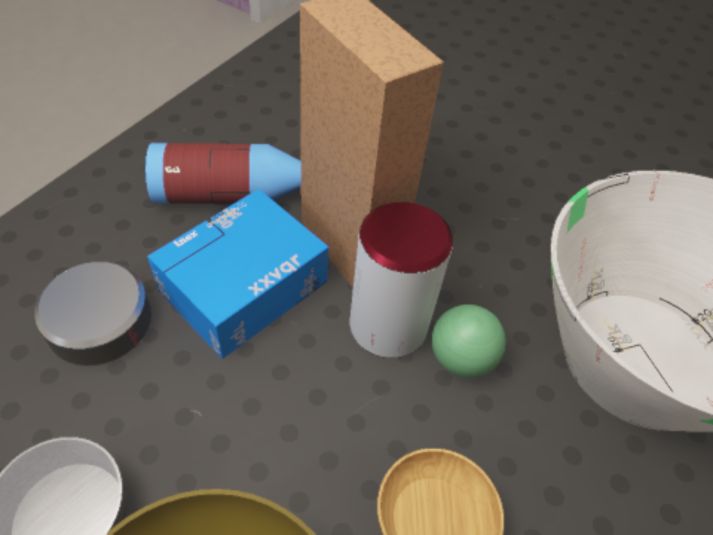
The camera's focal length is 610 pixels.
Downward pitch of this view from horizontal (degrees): 52
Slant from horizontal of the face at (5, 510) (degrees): 80
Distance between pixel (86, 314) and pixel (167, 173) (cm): 15.3
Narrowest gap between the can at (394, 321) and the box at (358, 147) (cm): 0.5
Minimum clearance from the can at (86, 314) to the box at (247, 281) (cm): 1.2
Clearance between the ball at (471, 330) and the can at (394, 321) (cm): 0.5
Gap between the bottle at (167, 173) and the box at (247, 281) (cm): 1.3
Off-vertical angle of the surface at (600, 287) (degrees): 25
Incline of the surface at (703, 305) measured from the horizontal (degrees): 66
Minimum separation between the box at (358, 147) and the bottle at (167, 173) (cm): 1.0
